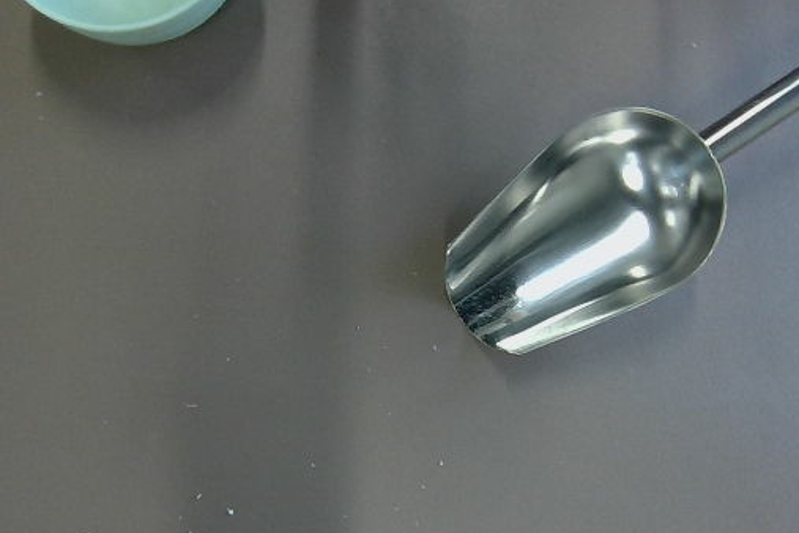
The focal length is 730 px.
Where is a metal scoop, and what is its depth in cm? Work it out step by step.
Location: (615, 213)
Edge pixels: (626, 110), (709, 249)
Size in pixels = sqrt((709 - 626)^2 + (249 - 110)^2) = 162 px
Real size ≈ 8.1 cm
Depth = focal length * real size / size in pixels = 730 * 8.1 / 162 = 36.5 cm
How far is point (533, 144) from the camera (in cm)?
40.6
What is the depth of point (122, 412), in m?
0.402
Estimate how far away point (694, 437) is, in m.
0.391
